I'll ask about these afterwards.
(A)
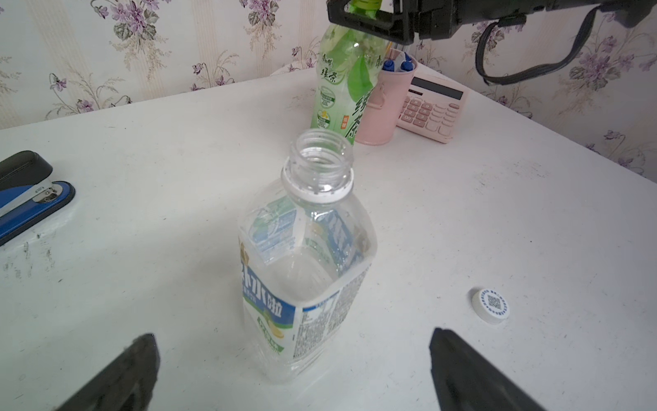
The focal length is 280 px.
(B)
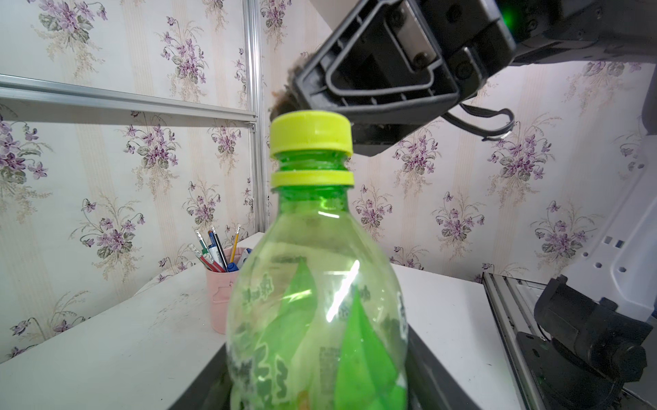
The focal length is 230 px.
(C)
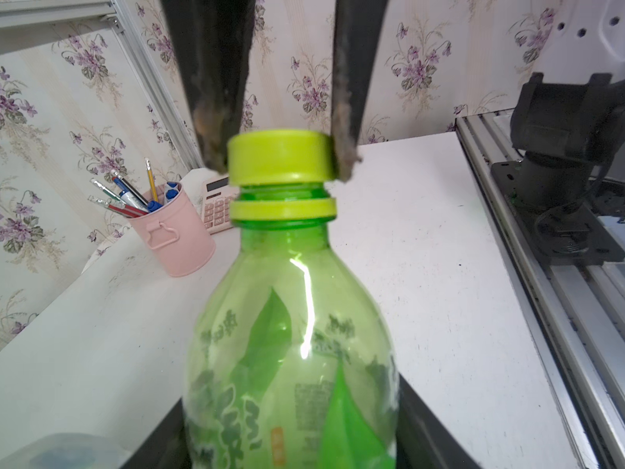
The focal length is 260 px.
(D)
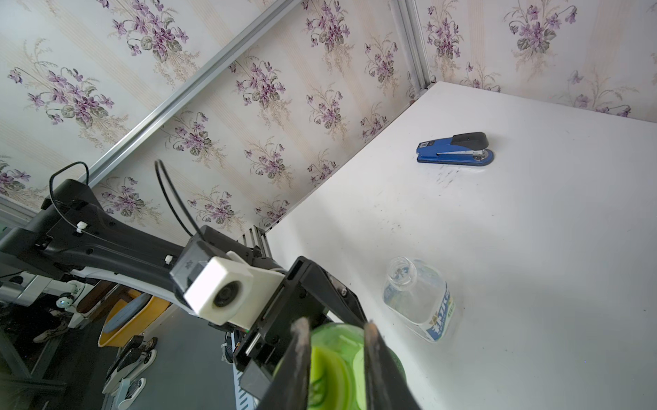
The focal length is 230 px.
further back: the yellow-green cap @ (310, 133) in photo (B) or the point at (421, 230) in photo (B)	The point at (421, 230) in photo (B).
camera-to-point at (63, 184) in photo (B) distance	41.5 cm.
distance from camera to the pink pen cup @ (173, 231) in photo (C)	37.5 cm.
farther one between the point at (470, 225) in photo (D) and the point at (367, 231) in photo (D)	The point at (367, 231) in photo (D).
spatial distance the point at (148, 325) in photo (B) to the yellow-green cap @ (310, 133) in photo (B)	52.4 cm.
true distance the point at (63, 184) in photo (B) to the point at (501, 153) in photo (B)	92.0 cm.
